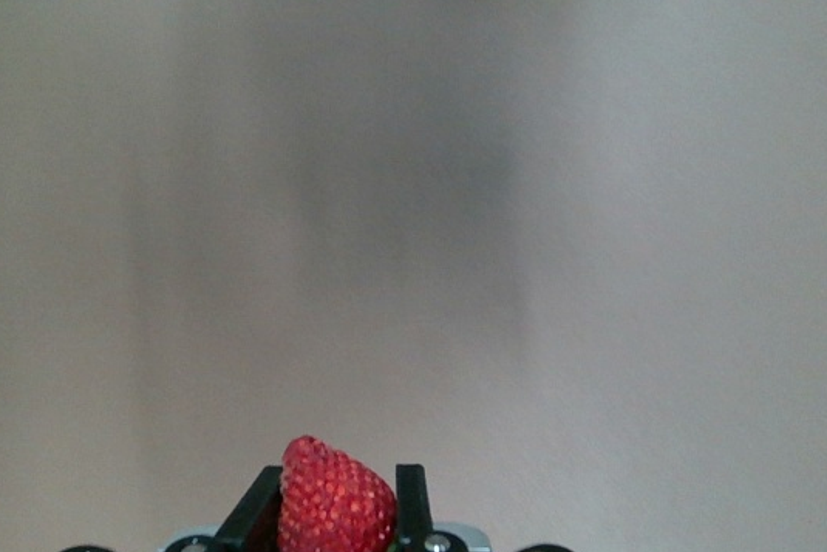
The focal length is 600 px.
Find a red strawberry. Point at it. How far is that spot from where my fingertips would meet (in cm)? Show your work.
Where the fingertips would meet: at (340, 495), depth ≈ 16.4 cm
Red strawberry: at (339, 507), depth ≈ 12.8 cm
Ahead = object depth − fingertip depth = 12.8 − 16.4 = -3.6 cm
Right of the fingertips ≈ 0.2 cm
Down from the fingertips ≈ -1.0 cm
Straight-line distance = √(ahead² + right² + down²) = √((-3.6)² + 0.2² + (-1.0)²) = 3.7 cm
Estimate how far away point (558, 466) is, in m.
0.270
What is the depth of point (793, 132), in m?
0.269
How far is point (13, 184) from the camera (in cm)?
34.6
